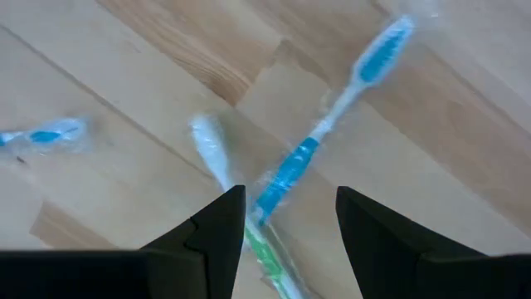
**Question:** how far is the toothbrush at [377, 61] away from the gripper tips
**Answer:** 6.6 centimetres.

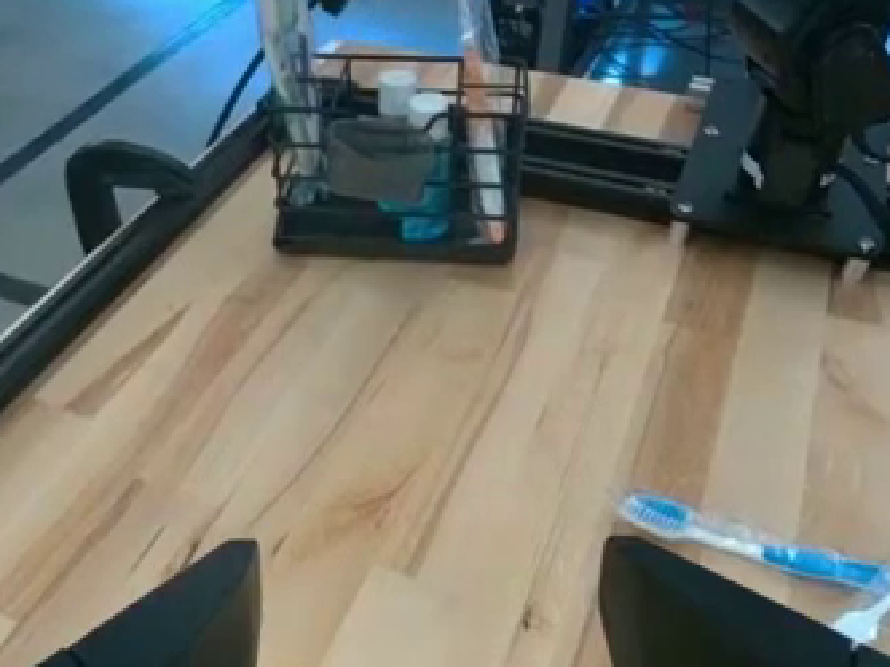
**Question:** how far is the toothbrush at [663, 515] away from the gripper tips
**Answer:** 31.6 centimetres.

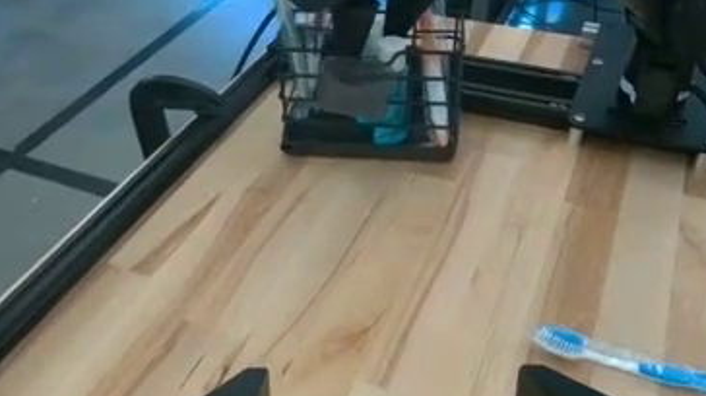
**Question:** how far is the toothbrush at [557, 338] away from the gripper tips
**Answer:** 31.6 centimetres.

